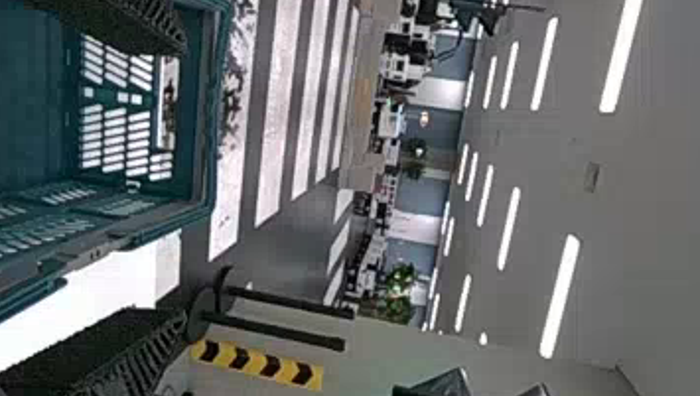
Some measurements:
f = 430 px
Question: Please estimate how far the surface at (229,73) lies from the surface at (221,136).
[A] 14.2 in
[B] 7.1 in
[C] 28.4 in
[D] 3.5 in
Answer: [A] 14.2 in

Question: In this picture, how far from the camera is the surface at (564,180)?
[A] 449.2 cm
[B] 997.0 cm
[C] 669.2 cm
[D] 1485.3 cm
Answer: [A] 449.2 cm

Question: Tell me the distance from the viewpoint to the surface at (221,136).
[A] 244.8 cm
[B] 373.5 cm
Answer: [A] 244.8 cm

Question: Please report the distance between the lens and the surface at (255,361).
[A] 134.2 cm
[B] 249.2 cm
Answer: [B] 249.2 cm

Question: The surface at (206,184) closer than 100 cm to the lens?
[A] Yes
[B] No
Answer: [A] Yes

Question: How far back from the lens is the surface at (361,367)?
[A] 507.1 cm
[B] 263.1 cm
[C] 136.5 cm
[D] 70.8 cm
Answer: [B] 263.1 cm

